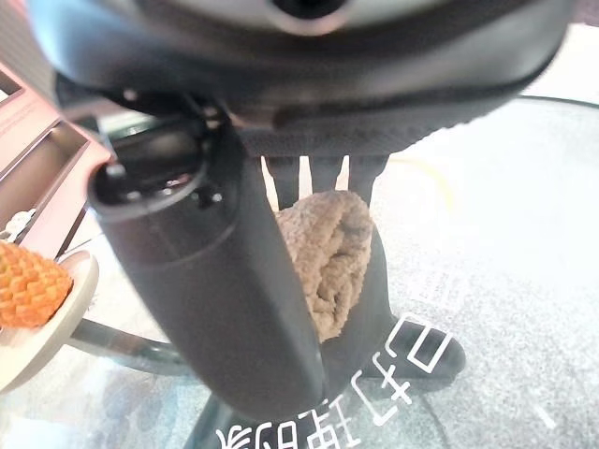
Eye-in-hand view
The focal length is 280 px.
Guess how far point x=187, y=69 is from the lens. 4.6cm, roughly.
Depth of point x=294, y=147 from the viewer? Roughly 7.2cm.
what depth is point x=329, y=35 at It's about 4.2cm away.
